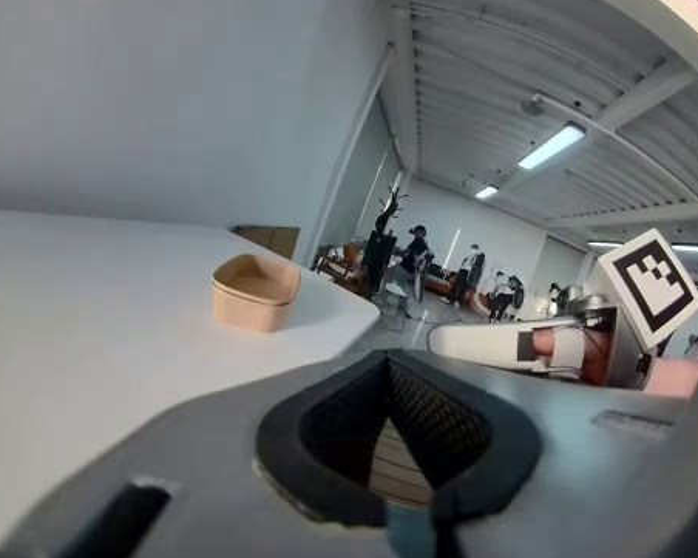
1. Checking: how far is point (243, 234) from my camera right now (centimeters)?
101.7 centimeters.
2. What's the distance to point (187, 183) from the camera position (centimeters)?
66.9 centimeters.
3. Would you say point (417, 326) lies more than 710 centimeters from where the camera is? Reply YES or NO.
NO.
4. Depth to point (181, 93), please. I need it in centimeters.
47.7 centimeters.
